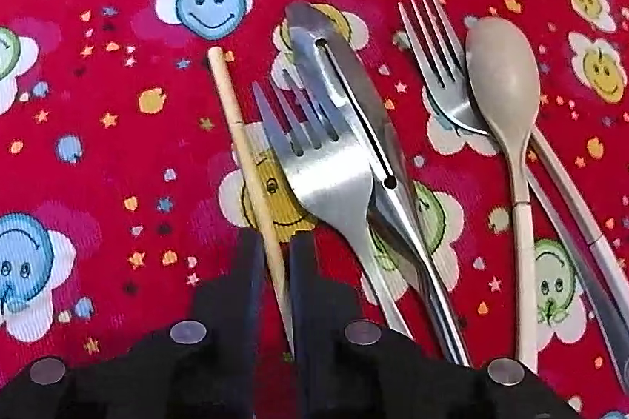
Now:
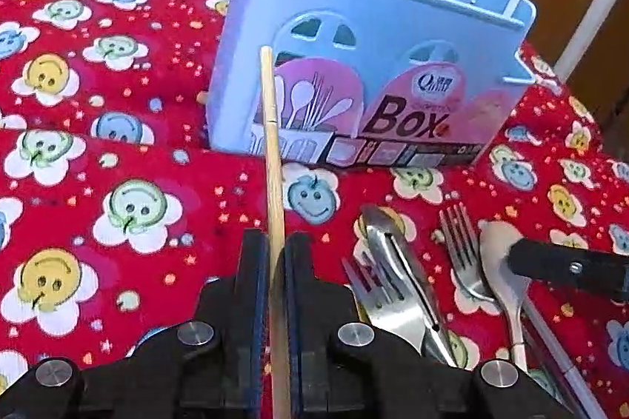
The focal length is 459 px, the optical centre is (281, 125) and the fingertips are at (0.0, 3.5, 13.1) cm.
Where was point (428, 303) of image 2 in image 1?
[380, 145]
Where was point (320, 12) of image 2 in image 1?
out of view
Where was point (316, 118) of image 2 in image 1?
out of view
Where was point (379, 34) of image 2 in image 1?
out of view
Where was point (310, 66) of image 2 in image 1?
out of view
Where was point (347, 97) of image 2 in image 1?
out of view
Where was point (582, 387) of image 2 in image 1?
[613, 266]
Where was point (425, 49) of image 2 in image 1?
out of view
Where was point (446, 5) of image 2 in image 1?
out of view
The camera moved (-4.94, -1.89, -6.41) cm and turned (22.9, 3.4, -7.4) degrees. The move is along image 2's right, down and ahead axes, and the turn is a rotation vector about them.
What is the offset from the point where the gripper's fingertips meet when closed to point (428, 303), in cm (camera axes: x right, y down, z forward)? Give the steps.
Match in image 1: (380, 145)
Lens distortion: too large to triangulate
Depth ≈ 19.0 cm
Right of the camera ≈ 6.7 cm
Down from the camera ≈ 8.1 cm
Offset = (right, down, depth) - fingertips = (6.7, 8.1, 19.0) - (0.0, 3.5, 13.1) = (6.7, 4.6, 5.9) cm
Would closing now pinch that exact spot? no
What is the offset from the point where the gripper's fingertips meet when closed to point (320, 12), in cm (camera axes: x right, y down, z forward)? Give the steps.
Match in image 1: out of view, so can't triangulate
Depth ≈ 19.4 cm
Right of the camera = (x - centre x) * depth / focal length = (320 - 281) * 19.4 / 459 = 1.6 cm
Down from the camera = (y - centre y) * depth / focal length = (12 - 125) * 19.4 / 459 = -4.8 cm
Offset = (right, down, depth) - fingertips = (1.6, -4.8, 19.4) - (0.0, 3.5, 13.1) = (1.6, -8.3, 6.3) cm
Would closing now pinch that exact spot? no
